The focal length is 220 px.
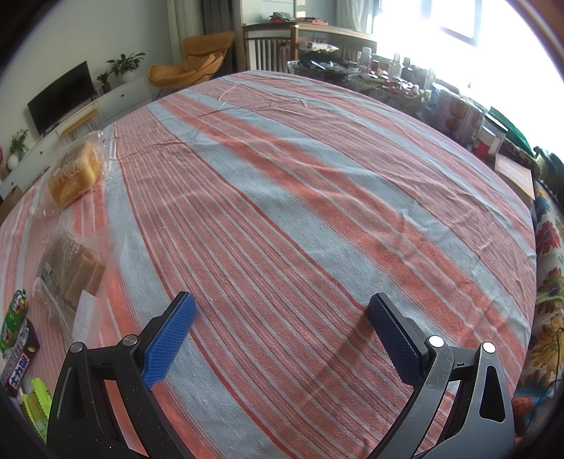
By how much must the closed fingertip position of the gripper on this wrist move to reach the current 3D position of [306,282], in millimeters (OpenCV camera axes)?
(14, -9, -8)

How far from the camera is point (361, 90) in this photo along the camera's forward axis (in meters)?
0.469

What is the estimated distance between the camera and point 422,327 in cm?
10.0

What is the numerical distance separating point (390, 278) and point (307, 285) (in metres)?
0.053

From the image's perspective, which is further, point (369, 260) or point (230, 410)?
point (369, 260)

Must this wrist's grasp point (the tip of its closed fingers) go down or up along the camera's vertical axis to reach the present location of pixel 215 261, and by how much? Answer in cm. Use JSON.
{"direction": "up", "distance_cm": 1.9}

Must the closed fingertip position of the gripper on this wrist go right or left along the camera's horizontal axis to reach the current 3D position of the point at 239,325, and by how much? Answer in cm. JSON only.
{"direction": "left", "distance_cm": 2.2}

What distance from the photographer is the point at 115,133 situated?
281 mm

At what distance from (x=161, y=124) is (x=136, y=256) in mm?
244

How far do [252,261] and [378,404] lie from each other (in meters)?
0.111

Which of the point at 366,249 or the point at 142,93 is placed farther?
the point at 142,93

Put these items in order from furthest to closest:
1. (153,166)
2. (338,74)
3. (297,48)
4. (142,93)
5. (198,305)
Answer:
(142,93) → (297,48) → (338,74) → (153,166) → (198,305)

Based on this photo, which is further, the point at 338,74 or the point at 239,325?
the point at 338,74

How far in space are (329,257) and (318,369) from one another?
0.219 feet

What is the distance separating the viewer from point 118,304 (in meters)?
0.110

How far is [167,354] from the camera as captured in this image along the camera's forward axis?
74 millimetres

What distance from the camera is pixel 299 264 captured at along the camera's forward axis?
0.128m

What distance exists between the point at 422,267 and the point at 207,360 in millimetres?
143

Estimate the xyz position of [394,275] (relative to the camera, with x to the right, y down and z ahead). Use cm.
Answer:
(7.3, 2.6, 12.1)

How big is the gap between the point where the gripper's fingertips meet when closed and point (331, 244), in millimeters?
45

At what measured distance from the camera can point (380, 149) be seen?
0.207 meters

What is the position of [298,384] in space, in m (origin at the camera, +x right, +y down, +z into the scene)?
(0.009, 0.074, 0.088)

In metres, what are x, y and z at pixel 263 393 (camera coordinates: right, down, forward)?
(-0.007, 0.077, 0.085)

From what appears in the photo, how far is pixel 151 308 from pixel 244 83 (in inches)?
17.48

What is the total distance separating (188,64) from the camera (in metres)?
1.437

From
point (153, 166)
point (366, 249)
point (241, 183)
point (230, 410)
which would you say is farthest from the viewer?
point (153, 166)

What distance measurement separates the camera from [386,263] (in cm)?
12.6
